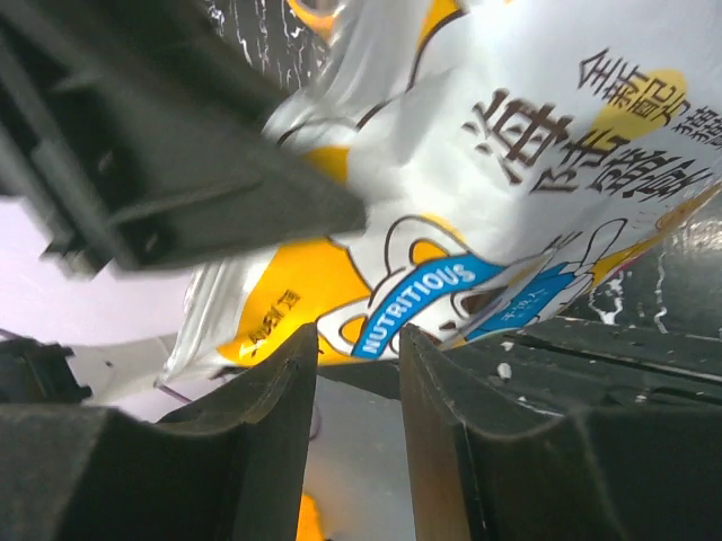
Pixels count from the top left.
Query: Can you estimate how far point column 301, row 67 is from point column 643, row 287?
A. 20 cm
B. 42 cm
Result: B
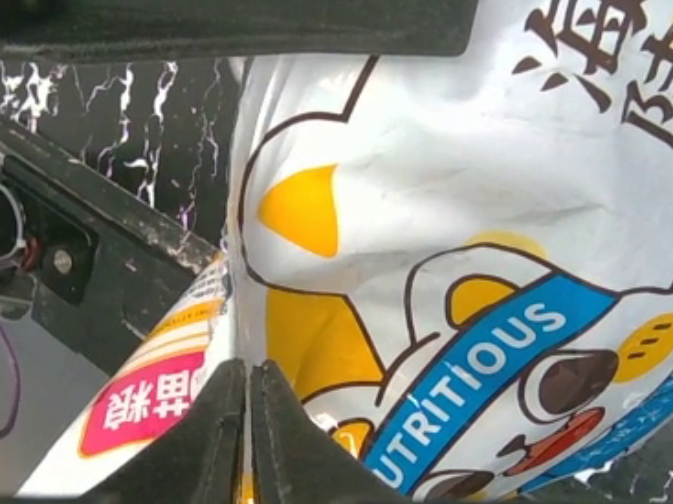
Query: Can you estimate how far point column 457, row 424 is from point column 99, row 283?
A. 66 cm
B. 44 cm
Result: B
